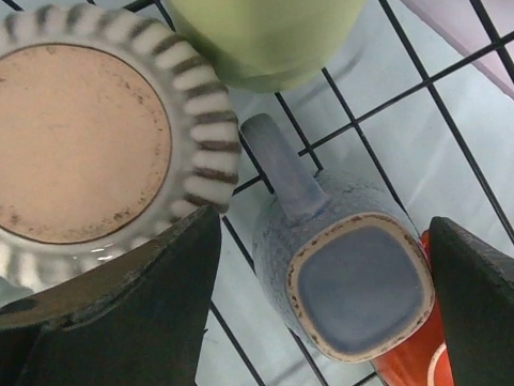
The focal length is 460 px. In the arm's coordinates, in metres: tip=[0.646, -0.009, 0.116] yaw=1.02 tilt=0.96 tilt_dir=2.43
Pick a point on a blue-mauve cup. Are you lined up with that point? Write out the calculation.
Blue-mauve cup: pixel (341, 264)
Spot straight below the gripper: (321, 229)
Offset right in the image ≈ 0.003 m
Offset up in the image ≈ -0.010 m
Image right, in the arm's axes = (cos(yaw), sin(yaw)) = (cos(1.02), sin(1.02)) = (0.523, 0.852)
Image up, in the arm's axes = (-sin(yaw), cos(yaw)) = (-0.852, 0.523)
Move = offset right × image right + offset up × image up = 0.003 × (0.523, 0.852) + (-0.010) × (-0.852, 0.523) = (0.010, -0.003) m
Goal = tip + move = (0.646, -0.009) + (0.010, -0.003) = (0.656, -0.012) m
Length of the move = √(0.010² + (-0.003)²) = 0.010 m
Lined up (within 0.02 m)? 0.010 < 0.02, so yes
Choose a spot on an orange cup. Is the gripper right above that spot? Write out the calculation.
Orange cup: pixel (413, 366)
Spot straight below the gripper: (321, 229)
Offset right in the image ≈ 0.043 m
Offset up in the image ≈ -0.057 m
Image right, in the arm's axes = (cos(yaw), sin(yaw)) = (cos(1.02), sin(1.02)) = (0.523, 0.852)
Image up, in the arm's axes = (-sin(yaw), cos(yaw)) = (-0.852, 0.523)
Move = offset right × image right + offset up × image up = 0.043 × (0.523, 0.852) + (-0.057) × (-0.852, 0.523) = (0.071, 0.007) m
Goal = tip + move = (0.646, -0.009) + (0.071, 0.007) = (0.717, -0.002) m
Length of the move = √(0.071² + 0.007²) = 0.071 m
Lined up (within 0.02 m)? 0.071 ≥ 0.02, so no
